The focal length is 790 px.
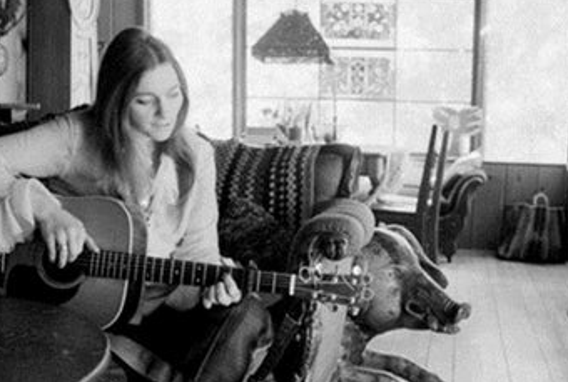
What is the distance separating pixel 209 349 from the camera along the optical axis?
1.81 metres

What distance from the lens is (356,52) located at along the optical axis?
21.9 feet

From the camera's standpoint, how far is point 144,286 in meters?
1.89

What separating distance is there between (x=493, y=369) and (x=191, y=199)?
5.16 ft

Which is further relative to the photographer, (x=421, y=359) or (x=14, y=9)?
(x=14, y=9)

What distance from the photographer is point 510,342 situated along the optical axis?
3.39 metres

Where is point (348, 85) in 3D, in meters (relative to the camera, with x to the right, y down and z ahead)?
(0.55, -0.88, 6.72)

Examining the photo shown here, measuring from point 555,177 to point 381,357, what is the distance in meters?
3.92

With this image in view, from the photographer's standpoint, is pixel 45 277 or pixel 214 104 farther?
pixel 214 104

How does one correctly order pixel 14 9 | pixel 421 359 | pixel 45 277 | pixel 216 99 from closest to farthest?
pixel 45 277 → pixel 421 359 → pixel 14 9 → pixel 216 99

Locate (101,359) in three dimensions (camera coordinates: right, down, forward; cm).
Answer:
(-27, 25, 119)

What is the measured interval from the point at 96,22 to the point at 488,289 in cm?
395

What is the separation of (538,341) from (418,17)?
3795mm

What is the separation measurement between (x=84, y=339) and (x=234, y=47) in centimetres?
575

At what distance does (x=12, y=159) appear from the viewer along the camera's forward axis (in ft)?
6.34

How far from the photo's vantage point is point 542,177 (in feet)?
20.3

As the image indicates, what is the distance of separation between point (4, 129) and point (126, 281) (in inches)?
33.5

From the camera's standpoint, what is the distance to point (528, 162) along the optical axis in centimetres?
628

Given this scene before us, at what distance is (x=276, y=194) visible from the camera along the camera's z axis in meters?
2.51

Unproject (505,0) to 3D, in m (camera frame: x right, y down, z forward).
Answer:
(1.79, -1.54, 6.36)

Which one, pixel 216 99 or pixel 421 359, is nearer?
pixel 421 359

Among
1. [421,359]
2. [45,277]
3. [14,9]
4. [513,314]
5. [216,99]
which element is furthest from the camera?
[216,99]

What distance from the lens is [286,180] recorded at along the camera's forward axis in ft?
8.20
